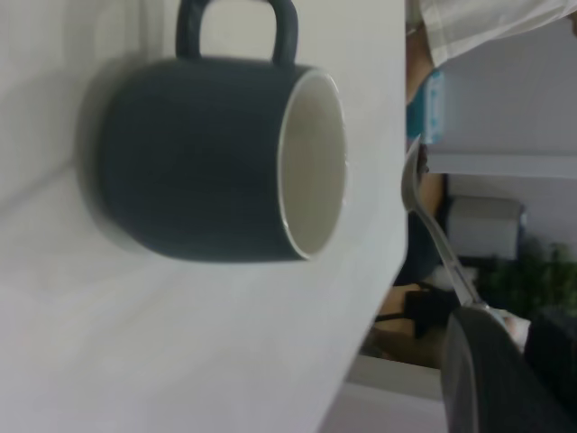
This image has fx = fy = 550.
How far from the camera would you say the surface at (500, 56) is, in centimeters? The camera is 142.3 centimeters from the surface at (500, 56).
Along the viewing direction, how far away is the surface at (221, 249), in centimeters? About 23.9 centimeters.
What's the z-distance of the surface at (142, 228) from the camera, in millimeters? Approximately 251 millimeters.
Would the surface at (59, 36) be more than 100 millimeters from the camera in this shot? yep
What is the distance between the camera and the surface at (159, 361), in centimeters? Estimated at 30.9 centimeters.
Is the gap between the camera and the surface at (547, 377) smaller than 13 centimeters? yep
